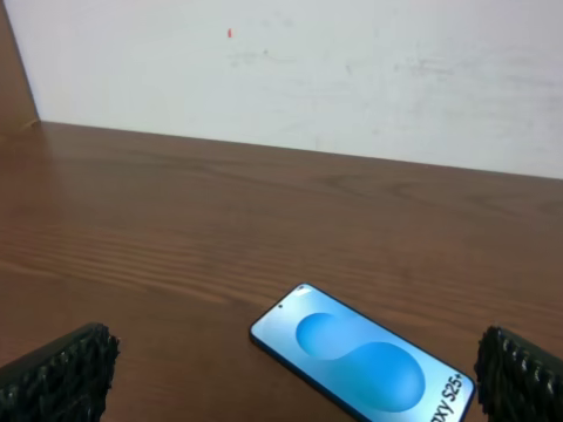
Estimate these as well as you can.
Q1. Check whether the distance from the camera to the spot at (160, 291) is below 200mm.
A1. No.

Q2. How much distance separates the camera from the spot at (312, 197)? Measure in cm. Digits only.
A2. 48.4

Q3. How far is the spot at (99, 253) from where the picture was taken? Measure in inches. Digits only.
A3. 14.7

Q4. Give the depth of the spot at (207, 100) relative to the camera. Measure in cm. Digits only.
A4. 59.7

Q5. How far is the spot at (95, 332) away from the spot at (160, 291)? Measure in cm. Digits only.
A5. 25.7

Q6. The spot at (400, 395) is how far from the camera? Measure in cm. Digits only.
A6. 24.9

